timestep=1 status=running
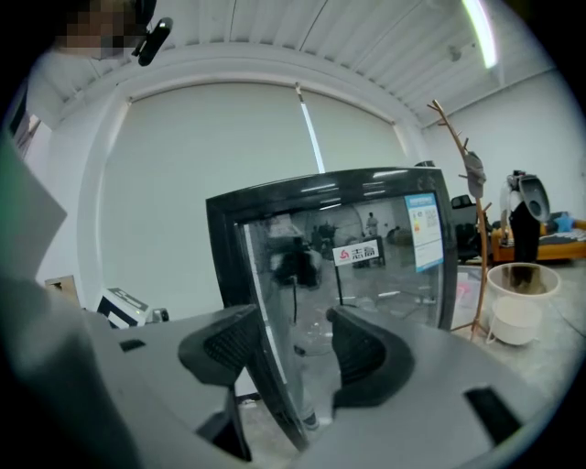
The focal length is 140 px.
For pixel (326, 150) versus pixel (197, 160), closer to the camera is pixel (197, 160).
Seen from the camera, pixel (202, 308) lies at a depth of seven hundred twenty-seven millimetres.
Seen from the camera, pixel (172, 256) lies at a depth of six hundred eighty-three millimetres.
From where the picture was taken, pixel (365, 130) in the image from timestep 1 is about one thousand three hundred forty-two millimetres away.
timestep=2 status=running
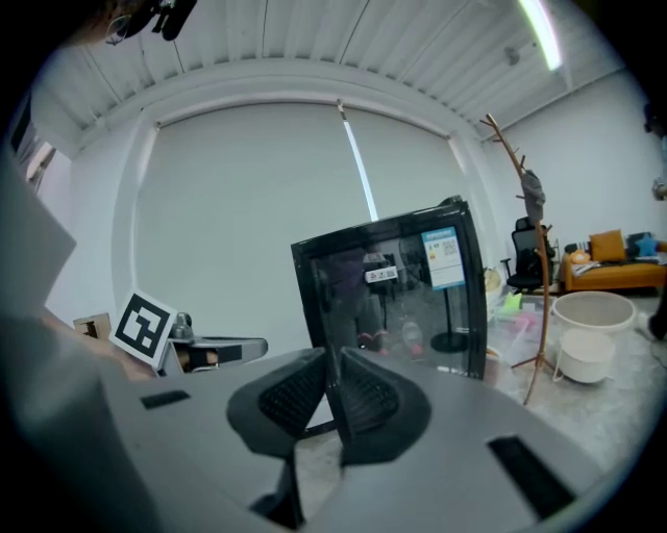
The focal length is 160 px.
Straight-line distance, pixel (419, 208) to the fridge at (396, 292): one thousand three hundred forty-seven millimetres.
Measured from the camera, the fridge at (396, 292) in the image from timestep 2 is two hundred ninety-one millimetres away.
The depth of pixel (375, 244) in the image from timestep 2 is two hundred ninety-three millimetres.
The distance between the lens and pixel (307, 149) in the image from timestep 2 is one thousand twenty-eight millimetres.
